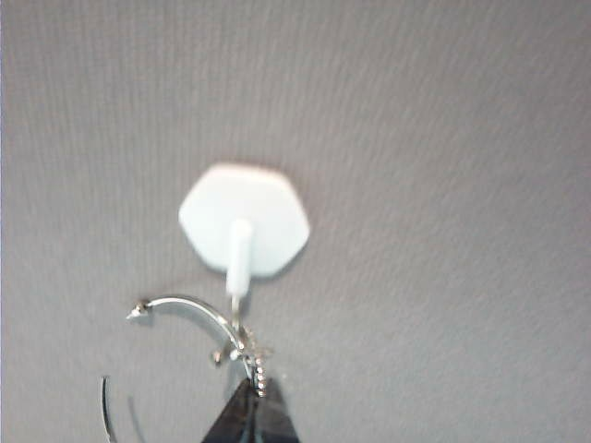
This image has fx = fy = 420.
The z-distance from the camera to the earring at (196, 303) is 12 centimetres.
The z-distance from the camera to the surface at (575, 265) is 10 centimetres.
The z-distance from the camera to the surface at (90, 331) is 13 centimetres.
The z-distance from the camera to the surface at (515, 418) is 14 centimetres.
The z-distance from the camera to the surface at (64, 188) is 11 centimetres.
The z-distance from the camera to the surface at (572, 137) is 9 centimetres.
